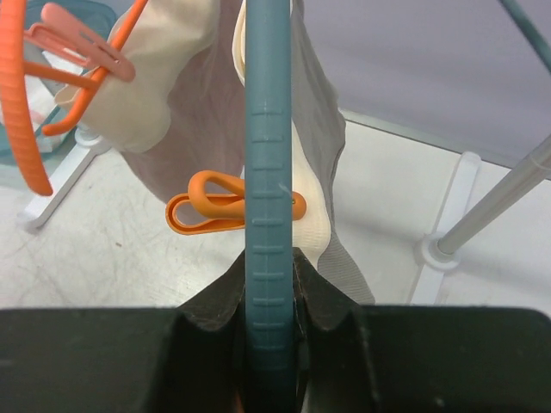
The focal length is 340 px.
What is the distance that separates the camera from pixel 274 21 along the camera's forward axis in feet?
0.24

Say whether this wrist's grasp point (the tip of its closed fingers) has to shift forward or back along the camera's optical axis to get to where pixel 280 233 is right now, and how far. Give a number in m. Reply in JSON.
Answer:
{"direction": "back", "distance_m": 0.076}

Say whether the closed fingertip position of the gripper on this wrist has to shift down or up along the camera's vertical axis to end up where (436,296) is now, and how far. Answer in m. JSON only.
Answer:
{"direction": "down", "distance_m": 0.109}

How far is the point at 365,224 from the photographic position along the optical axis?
0.52 m

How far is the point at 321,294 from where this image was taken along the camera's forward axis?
0.285 feet

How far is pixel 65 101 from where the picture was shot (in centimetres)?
19.8

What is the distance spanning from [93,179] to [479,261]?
62.6 centimetres

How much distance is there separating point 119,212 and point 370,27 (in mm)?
471

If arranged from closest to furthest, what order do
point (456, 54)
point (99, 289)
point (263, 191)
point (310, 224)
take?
point (263, 191) → point (310, 224) → point (456, 54) → point (99, 289)

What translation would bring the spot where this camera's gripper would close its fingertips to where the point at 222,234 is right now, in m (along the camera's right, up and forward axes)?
(-0.076, -0.026, 0.372)

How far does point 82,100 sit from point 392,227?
446mm

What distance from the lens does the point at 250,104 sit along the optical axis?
72 millimetres

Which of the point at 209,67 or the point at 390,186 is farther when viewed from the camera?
the point at 390,186

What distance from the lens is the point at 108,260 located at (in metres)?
0.51

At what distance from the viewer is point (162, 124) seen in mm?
265

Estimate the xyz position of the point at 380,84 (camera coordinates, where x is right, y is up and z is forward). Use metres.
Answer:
(0.174, 0.198, 0.553)

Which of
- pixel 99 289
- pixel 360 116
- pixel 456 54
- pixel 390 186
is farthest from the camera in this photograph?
pixel 360 116

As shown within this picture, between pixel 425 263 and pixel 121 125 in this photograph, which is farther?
pixel 425 263

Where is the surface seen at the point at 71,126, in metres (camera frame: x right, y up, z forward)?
(-0.114, 0.044, 0.188)

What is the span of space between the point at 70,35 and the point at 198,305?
0.18m

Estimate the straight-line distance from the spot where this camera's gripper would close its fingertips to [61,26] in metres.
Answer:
0.16

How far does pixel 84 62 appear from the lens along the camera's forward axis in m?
0.21

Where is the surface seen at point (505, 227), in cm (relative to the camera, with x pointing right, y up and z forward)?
(35.5, -3.4, 51.3)

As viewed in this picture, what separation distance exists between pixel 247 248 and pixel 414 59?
0.52 metres

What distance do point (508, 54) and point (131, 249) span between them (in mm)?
589

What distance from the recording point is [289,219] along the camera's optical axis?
74mm

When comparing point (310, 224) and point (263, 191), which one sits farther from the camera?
point (310, 224)
